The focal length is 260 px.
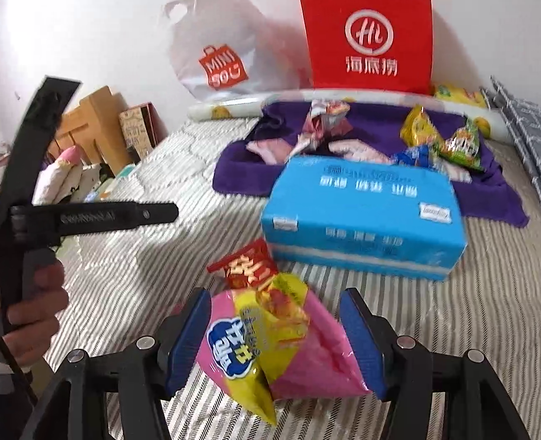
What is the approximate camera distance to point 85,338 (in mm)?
192

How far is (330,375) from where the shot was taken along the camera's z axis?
0.119 meters

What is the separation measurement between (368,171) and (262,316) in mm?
145

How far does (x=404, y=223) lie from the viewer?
15.9 cm

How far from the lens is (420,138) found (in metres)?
0.273

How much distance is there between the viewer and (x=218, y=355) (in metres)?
0.120

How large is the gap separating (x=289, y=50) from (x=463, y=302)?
1.703ft

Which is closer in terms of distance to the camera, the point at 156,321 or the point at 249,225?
the point at 156,321

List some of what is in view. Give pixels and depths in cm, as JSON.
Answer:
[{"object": "blue tissue pack", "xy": [363, 217], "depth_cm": 16.9}, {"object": "red packet", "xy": [244, 269], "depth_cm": 19.4}, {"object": "white Miniso bag", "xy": [218, 47], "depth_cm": 39.5}, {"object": "red paper bag", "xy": [367, 30], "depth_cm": 32.5}]

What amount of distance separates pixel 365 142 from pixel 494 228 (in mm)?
215

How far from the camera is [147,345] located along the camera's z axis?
71mm

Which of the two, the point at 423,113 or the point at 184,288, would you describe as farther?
the point at 423,113

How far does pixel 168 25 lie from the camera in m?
0.365

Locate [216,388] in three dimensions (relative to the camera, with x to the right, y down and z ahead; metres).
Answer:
(-0.040, 0.121, 0.153)

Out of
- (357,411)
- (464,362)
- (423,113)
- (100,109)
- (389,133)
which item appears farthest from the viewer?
(100,109)

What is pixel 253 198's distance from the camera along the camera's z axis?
298 millimetres

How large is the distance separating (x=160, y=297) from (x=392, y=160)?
29.6cm

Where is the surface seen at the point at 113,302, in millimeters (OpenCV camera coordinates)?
(-165, 85, 220)
